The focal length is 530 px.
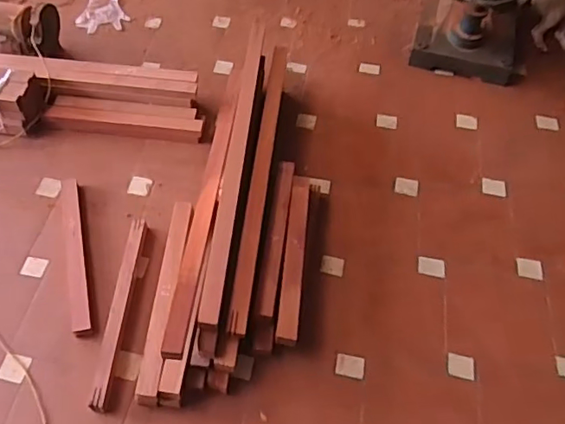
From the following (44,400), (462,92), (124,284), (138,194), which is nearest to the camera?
(44,400)

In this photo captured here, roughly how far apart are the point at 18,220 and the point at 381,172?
125.0cm

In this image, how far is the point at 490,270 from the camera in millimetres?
1728

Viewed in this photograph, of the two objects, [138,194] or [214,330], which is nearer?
[214,330]

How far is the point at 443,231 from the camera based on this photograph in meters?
1.800

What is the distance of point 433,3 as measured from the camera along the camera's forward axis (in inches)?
90.78

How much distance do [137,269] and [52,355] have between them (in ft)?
1.089

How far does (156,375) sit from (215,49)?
1.417 meters

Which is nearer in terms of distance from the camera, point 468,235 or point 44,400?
point 44,400

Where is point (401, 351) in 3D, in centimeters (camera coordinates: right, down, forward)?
(33.0, 39.2, 156.8)

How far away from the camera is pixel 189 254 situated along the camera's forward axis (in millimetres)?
1467

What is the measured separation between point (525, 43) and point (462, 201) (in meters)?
0.856

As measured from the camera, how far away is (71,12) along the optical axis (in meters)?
2.275

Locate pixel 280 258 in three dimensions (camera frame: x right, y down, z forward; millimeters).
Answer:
(-8, 133, 1561)

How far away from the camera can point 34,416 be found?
1.345 metres

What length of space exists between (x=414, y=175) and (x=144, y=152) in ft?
3.158

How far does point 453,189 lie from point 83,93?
1380 millimetres

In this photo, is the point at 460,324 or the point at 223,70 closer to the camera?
the point at 460,324

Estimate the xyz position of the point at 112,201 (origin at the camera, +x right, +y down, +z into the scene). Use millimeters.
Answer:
(-570, -36, 1741)

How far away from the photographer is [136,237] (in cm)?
163.9

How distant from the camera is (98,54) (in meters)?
2.166

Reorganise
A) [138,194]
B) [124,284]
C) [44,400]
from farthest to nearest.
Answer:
1. [138,194]
2. [124,284]
3. [44,400]

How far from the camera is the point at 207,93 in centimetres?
208.4
